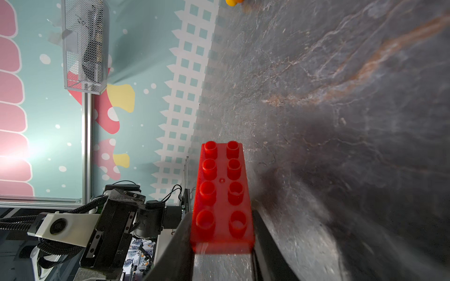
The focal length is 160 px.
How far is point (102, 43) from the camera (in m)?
0.47
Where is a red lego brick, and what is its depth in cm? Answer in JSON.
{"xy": [222, 219], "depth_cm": 8.0}
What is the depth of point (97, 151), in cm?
68.3
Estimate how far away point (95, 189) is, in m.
0.74
